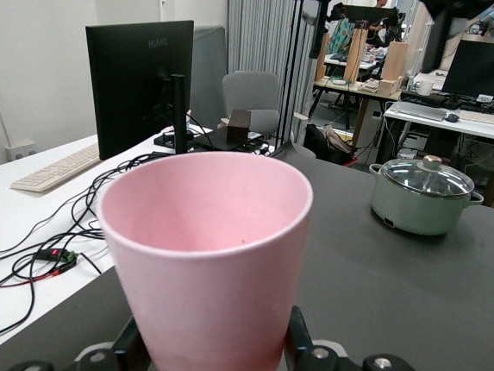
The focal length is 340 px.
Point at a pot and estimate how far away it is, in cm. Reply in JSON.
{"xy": [421, 198], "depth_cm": 85.8}
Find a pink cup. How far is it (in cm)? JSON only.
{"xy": [204, 228], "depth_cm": 15.5}
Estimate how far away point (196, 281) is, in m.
0.087
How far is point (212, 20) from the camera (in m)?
2.313
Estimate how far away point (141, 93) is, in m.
0.931
